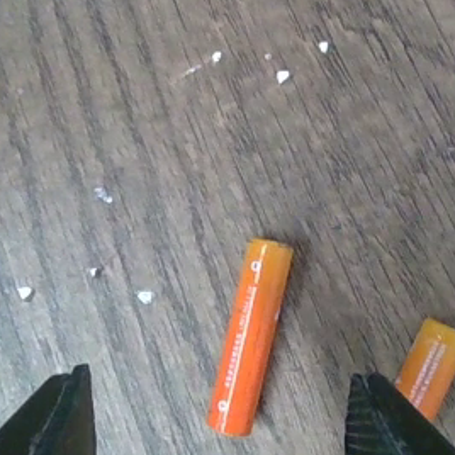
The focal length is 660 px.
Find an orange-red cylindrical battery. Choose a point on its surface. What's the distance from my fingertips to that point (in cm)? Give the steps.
Where the fingertips would meet: pixel (247, 414), depth ≈ 9.5 cm
Orange-red cylindrical battery: pixel (260, 294), depth ≈ 14.4 cm
Ahead = object depth − fingertip depth = 14.4 − 9.5 = 4.9 cm
Right of the fingertips ≈ 0.4 cm
Down from the fingertips ≈ -0.8 cm
Total distance = √(ahead² + right² + down²) = √(4.9² + 0.4² + (-0.8)²) = 5.0 cm
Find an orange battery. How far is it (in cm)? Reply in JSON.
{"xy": [430, 369], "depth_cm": 13.8}
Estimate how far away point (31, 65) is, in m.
0.166
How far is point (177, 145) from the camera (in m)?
0.160
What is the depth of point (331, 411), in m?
0.149
